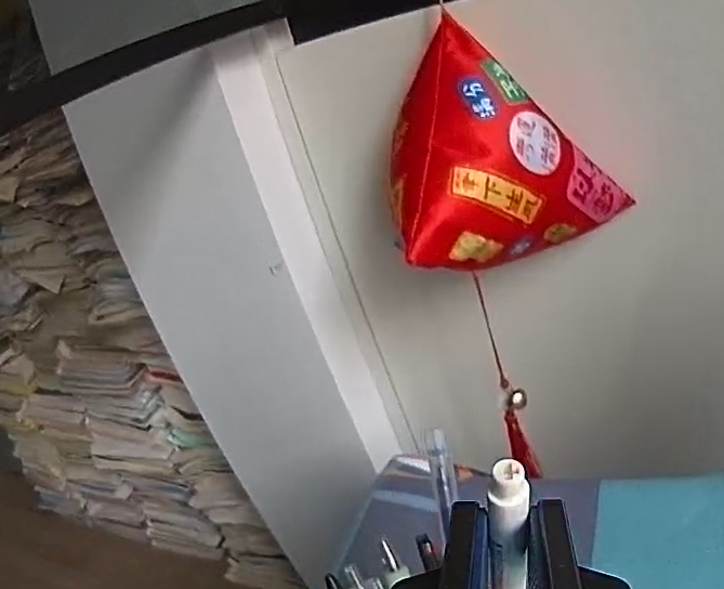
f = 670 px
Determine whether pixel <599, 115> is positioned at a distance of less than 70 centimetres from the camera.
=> yes
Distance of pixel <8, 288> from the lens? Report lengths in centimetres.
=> 108.8 centimetres
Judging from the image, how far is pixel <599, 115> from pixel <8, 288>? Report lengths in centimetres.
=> 102.7 centimetres
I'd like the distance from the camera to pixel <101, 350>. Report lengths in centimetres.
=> 104.7 centimetres
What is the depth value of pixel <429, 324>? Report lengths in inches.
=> 26.9 inches
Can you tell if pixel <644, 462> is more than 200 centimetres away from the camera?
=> no
